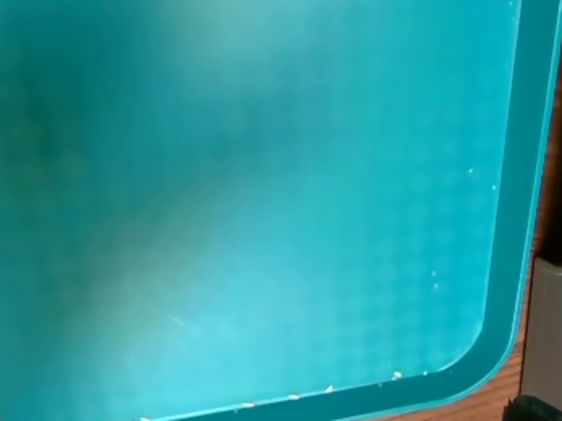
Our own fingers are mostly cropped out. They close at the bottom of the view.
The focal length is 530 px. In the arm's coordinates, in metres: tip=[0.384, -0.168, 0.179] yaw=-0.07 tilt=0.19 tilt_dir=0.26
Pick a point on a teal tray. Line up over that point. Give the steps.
Teal tray: pixel (217, 180)
Going straight down, the gripper lands at: (185, 159)
Error right in the picture ≈ 0.016 m
Error up in the picture ≈ -0.012 m
Picture right, in the arm's axes = (cos(yaw), sin(yaw)) = (cos(-0.07), sin(-0.07)) = (0.998, -0.070)
Picture up, in the arm's axes = (-sin(yaw), cos(yaw)) = (0.070, 0.998)
Move = error right * picture right + error up * picture up = 0.016 * (0.998, -0.070) + (-0.012) * (0.070, 0.998) = (0.015, -0.013) m
New position = tip + move = (0.384, -0.168) + (0.015, -0.013) = (0.399, -0.181) m
Distance to move = sqrt(0.015^2 + (-0.013)^2) = 0.01985 m
Lined up before the move (within 0.02 m)? 0.01985 < 0.02, so yes
